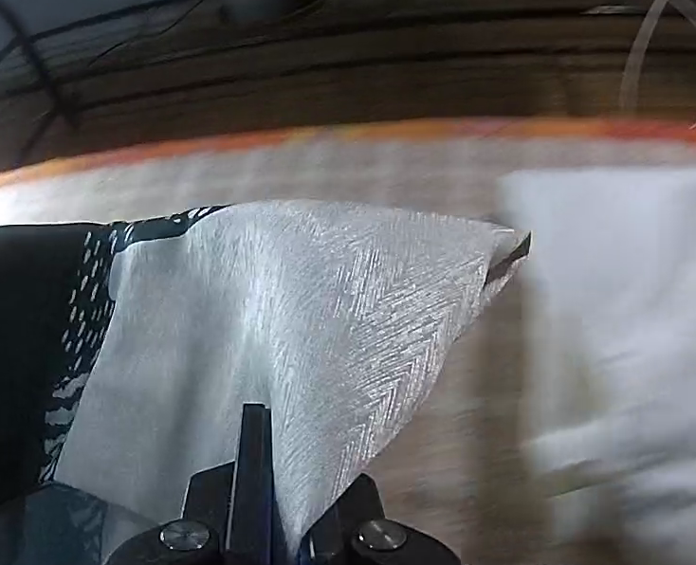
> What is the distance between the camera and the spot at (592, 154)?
340 mm
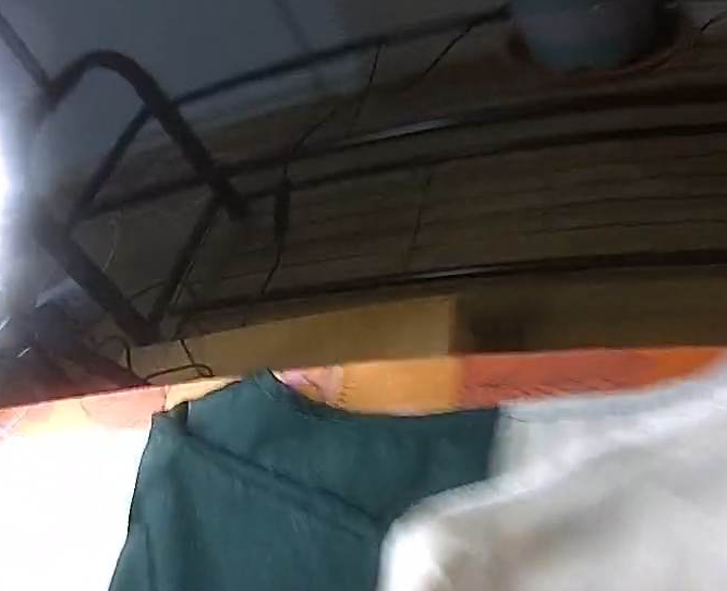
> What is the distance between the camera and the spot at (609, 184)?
773 mm
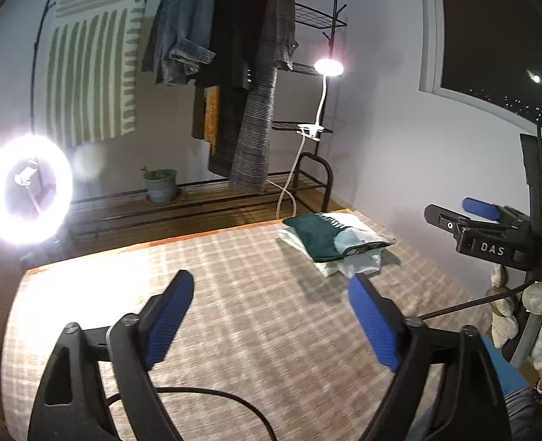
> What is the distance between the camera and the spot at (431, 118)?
837 mm
